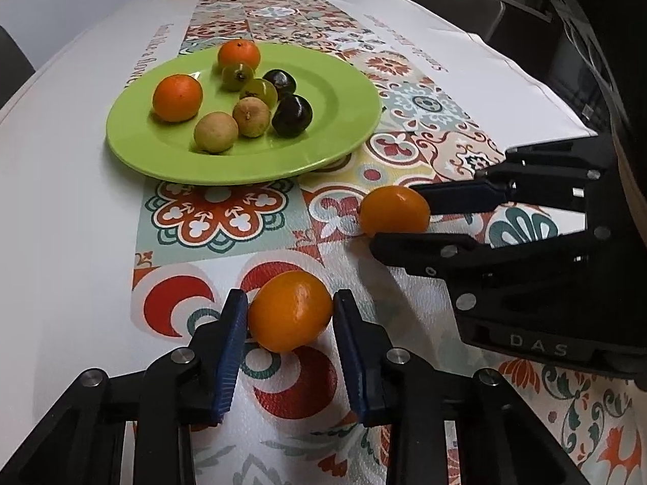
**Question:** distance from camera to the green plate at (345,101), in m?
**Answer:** It's 0.23 metres away.

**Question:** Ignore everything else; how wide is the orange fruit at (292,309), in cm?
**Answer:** That'd be about 3 centimetres.

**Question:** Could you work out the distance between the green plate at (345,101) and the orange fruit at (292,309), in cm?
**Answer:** Roughly 18 centimetres.

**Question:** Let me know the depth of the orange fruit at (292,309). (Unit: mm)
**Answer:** Depth: 109 millimetres.

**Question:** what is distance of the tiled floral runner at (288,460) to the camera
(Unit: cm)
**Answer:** It's 10 centimetres away.

